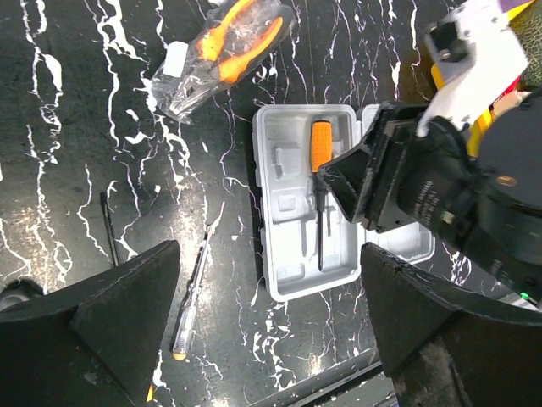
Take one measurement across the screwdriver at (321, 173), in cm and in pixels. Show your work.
Actual size ≈ 16.2 cm
Endpoints: (321, 120), (321, 270)
Size in pixels = 270 - 120 = 150 px
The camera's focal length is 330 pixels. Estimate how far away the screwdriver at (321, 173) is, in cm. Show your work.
Depth = focal length · actual size / size in pixels = 330 · 16.2 / 150 = 35.6 cm
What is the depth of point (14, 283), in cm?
26.2
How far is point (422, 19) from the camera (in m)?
0.427
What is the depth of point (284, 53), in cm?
34.6
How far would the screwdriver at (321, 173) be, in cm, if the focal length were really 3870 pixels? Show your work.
Depth = focal length · actual size / size in pixels = 3870 · 16.2 / 150 = 418.0 cm
